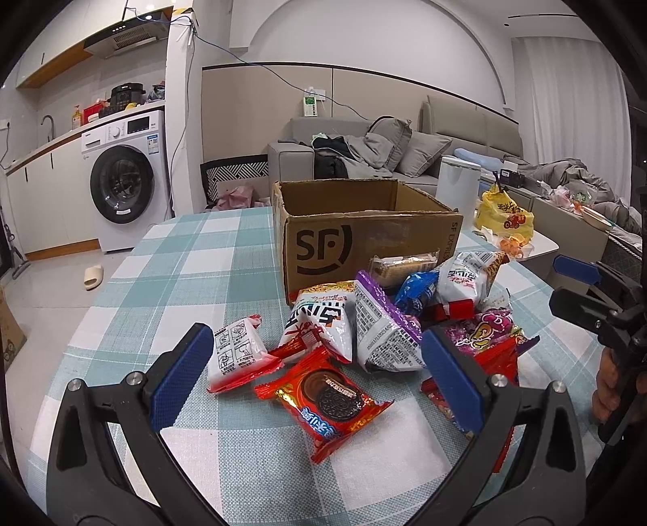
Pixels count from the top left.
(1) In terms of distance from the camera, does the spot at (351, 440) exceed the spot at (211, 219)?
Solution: No.
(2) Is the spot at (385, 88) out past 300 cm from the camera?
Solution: No.
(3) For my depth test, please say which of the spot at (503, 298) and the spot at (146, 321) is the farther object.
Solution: The spot at (146, 321).
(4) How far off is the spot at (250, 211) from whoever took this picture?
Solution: 59.5 cm.
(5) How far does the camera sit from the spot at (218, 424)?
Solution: 15.0 cm.
